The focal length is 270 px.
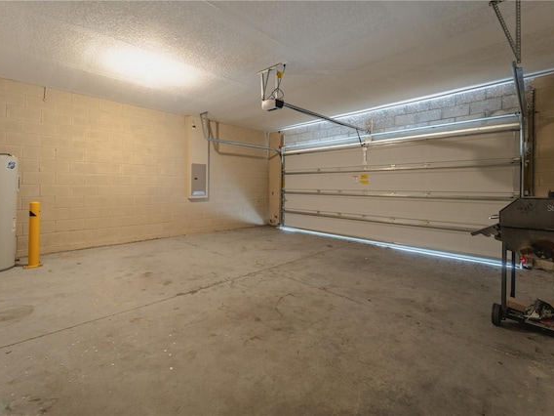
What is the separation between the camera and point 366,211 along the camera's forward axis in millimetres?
5526

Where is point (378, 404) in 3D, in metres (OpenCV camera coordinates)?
(0.51, 0.98, 1.38)

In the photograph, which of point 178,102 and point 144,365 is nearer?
point 144,365

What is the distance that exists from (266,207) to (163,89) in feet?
13.6

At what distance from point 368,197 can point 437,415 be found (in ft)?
14.6

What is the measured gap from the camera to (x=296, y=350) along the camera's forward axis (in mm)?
1821

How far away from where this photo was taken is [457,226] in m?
4.39

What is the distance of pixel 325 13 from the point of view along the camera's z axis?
2.42 metres

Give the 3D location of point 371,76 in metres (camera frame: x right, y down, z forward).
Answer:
(1.29, -1.80, 3.80)

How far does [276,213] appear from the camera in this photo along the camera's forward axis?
24.4 ft

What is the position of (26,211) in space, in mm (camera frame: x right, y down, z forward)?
(-3751, 51, 3999)

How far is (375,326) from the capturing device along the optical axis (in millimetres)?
2150

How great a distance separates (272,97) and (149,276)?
290 cm

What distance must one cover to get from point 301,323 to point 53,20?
11.5 feet

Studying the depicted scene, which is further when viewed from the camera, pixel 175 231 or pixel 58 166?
pixel 175 231

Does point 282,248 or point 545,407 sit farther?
point 282,248

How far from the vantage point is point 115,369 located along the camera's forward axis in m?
1.58

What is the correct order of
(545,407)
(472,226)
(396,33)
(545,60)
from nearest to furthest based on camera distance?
(545,407) → (396,33) → (545,60) → (472,226)

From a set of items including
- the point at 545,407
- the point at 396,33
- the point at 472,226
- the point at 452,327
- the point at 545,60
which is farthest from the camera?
the point at 472,226

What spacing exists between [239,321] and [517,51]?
10.3ft

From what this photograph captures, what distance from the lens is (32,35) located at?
2720 mm

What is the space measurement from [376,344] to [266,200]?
5.90 m

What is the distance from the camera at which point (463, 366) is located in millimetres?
1691
